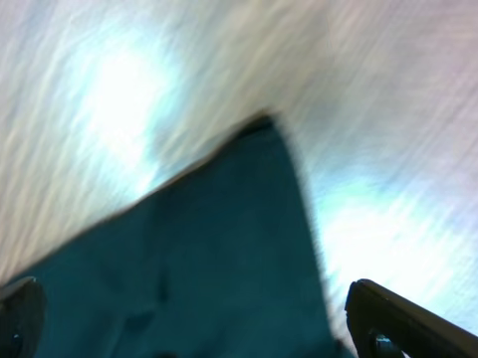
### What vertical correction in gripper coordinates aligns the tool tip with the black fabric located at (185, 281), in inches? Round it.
down: 5

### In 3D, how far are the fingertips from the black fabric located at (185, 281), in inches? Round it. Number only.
7

